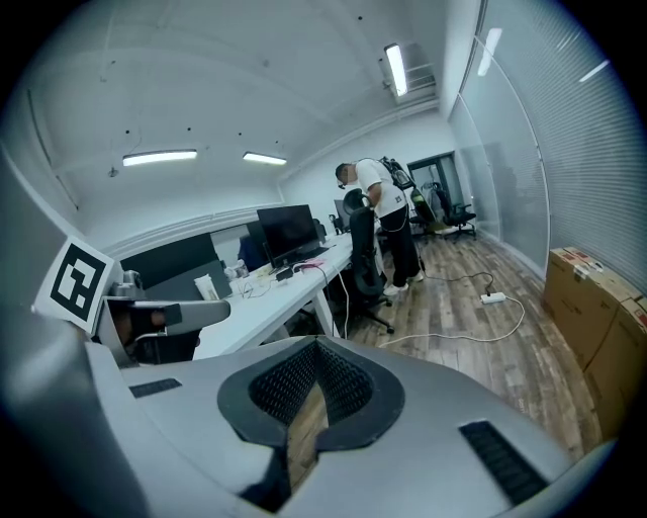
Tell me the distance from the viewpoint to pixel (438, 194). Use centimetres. 245.1 centimetres
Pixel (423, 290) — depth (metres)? 1.486 metres
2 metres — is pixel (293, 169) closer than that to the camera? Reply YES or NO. NO
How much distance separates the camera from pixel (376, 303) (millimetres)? 1449 millimetres
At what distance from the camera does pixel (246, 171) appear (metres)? 3.730 metres
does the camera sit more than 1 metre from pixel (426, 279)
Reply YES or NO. YES
